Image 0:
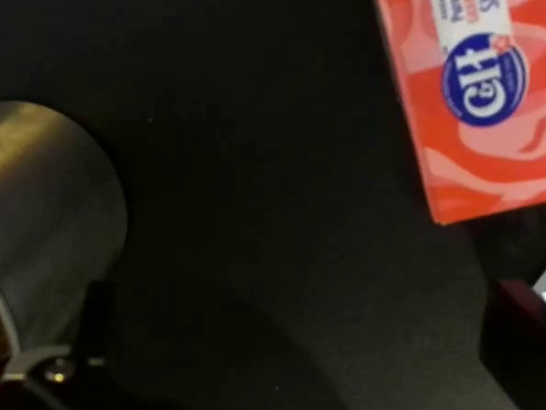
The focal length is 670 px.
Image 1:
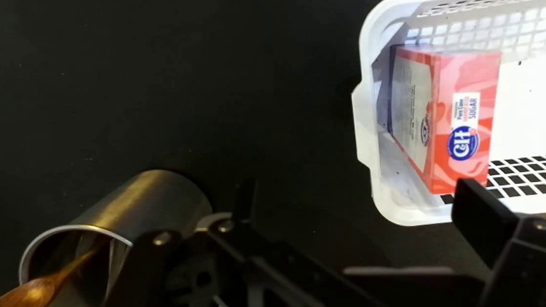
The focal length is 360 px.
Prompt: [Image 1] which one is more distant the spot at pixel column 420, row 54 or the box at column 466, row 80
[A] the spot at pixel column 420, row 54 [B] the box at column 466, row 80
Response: A

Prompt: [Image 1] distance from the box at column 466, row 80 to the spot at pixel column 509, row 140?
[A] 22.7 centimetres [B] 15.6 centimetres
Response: A

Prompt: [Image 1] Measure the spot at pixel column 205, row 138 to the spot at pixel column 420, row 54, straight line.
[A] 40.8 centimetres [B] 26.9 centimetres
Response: B

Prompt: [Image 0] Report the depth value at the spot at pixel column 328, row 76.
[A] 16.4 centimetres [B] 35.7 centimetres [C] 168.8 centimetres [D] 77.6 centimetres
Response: B

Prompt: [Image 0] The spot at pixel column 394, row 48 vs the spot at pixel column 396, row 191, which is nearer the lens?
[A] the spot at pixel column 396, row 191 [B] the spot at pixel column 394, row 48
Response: B

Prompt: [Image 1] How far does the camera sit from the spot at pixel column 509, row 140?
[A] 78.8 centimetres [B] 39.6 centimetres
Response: B

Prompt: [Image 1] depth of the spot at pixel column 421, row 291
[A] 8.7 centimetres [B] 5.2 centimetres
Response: A

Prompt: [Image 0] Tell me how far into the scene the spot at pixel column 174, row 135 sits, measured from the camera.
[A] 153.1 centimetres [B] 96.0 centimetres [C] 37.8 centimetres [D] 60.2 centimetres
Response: C

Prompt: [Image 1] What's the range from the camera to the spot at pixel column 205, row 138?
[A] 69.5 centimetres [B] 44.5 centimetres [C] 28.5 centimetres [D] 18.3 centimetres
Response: B

